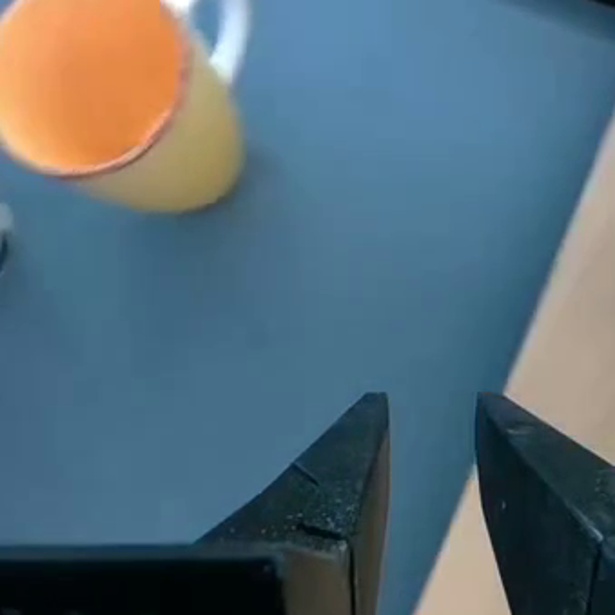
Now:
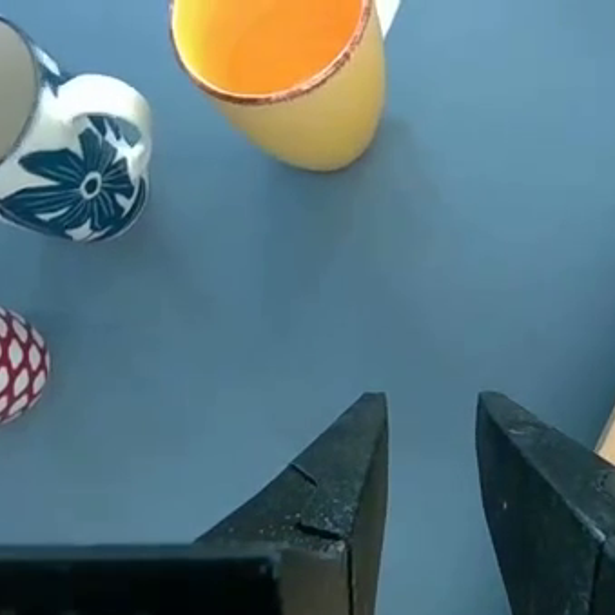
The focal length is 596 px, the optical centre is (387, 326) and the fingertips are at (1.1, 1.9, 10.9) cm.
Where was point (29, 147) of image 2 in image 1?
out of view
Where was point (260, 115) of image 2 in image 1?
[92, 186]
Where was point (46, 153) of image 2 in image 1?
out of view
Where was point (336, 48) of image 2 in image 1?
[158, 115]
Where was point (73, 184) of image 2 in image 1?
out of view
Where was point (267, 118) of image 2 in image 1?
[106, 184]
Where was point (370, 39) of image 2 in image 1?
[201, 96]
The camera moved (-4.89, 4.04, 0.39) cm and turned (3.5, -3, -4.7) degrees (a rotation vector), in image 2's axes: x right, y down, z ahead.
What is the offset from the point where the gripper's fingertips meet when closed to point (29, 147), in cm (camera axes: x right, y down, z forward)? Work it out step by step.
In image 1: out of view, so can't triangulate
Depth by eye ≈ 25.5 cm
Right of the camera ≈ -15.5 cm
Down from the camera ≈ -7.8 cm
From the fingertips = (right, down, depth) − fingertips = (-15.5, -7.8, 25.5) − (1.1, 1.9, 10.9) = (-16.6, -9.7, 14.6) cm
Would the fingertips close on that exact spot? no
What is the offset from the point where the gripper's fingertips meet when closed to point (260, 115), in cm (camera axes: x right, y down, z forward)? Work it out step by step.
In image 1: (92, 186)
Lens distortion: small
Without the rotation = (92, 186) rotated by (-3.5, 3, 4.7) degrees = (144, 205)
Parallax in x = 144 − 260 = -116 px
Pixels from centre = 144 − 387 = -243 px
Depth = (focal length × move right − pixels from centre × move ahead) / parallax = (596 × (-4.89) − (-243) × 0.39) / (-116) = (-2914.44 − (-94.77)) / (-116) = -2819.67 / (-116) = 24.3 cm
Right of the camera = (x − centre x) × depth / focal length = (260 − 387) × 24.3 / 596 = -5.2 cm
Down from the camera = (y − centre y) × depth / focal length = (115 − 326) × 24.3 / 596 = -8.6 cm
From the fingertips = (right, down, depth) − fingertips = (-5.2, -8.6, 24.3) − (1.1, 1.9, 10.9) = (-6.3, -10.5, 13.4) cm
Would the fingertips close on that exact spot? no
